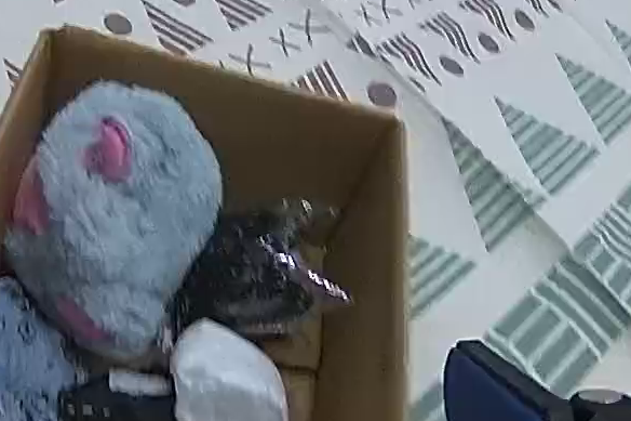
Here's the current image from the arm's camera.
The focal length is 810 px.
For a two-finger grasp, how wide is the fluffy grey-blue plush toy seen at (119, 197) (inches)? 2.6 in.
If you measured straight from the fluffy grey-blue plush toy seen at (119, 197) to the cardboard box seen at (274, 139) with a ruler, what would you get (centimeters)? 6.9 cm.
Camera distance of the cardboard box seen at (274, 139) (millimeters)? 319 mm.
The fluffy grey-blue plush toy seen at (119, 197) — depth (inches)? 11.4 in.
